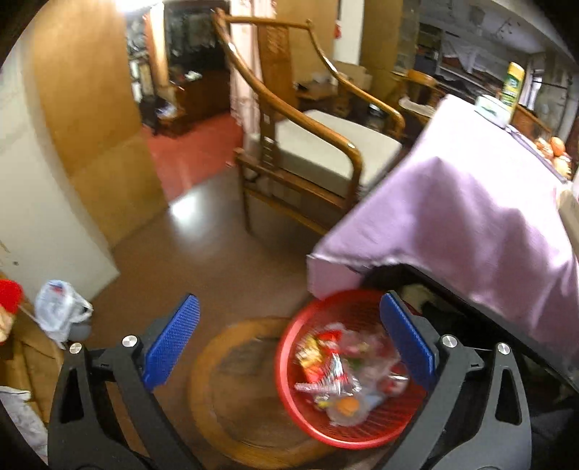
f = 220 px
the red basket at (290, 409) camera range: 16.0 cm
pixel (354, 226) camera range: 16.2 cm
pixel (286, 206) camera range: 71.0 cm
